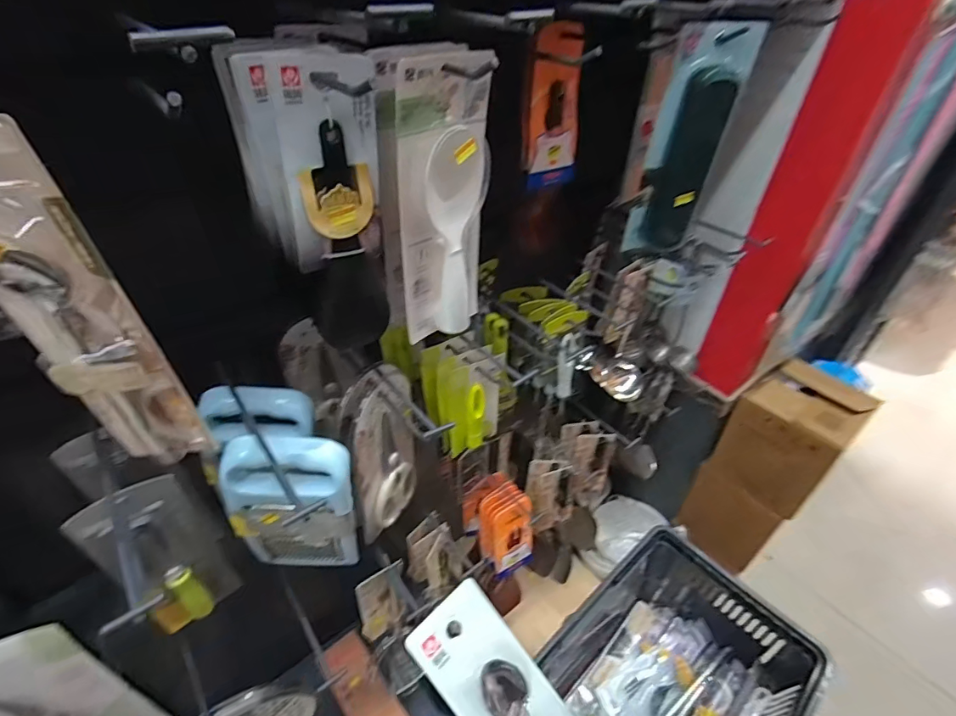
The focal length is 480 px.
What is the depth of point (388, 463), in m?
0.631
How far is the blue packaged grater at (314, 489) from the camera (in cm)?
55.1
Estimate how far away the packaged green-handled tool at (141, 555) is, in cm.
52.7
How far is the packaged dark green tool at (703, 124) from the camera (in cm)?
61.2
